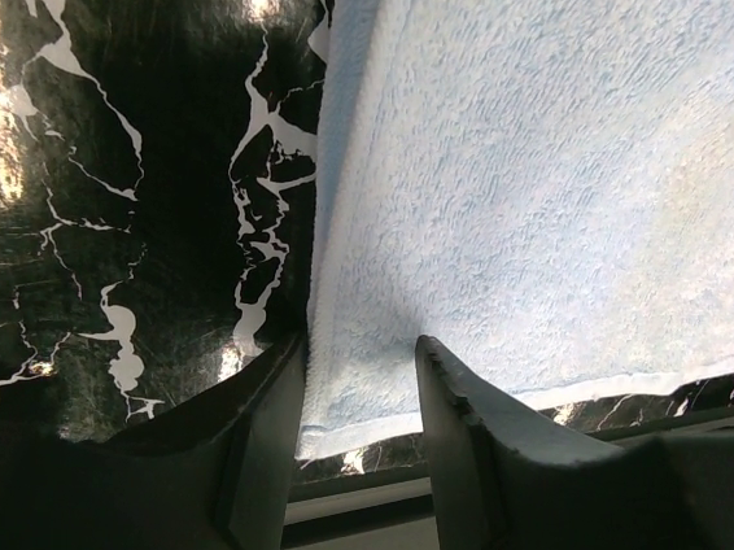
(1) Which way is the towel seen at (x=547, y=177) from the gripper, left or right? Use a full sentence.
Solution: Relative to the gripper, the towel is on the right.
(2) What's the forward offset of the towel from the fingertips along the tool axis? Use a full sentence.
Solution: Looking down the gripper's axis, the fingertips are behind the towel by 1.3 inches.
